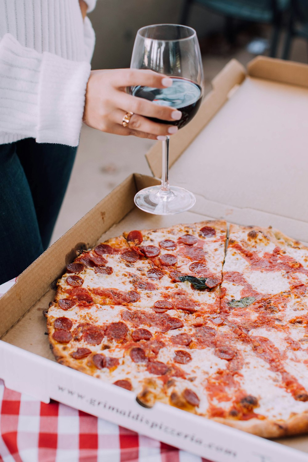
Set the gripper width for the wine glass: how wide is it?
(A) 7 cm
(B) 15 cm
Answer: (A)
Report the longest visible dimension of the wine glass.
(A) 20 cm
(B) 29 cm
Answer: (A)
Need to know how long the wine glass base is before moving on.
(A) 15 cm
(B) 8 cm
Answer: (B)
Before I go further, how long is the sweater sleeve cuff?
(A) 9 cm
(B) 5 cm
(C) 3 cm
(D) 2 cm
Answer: (A)
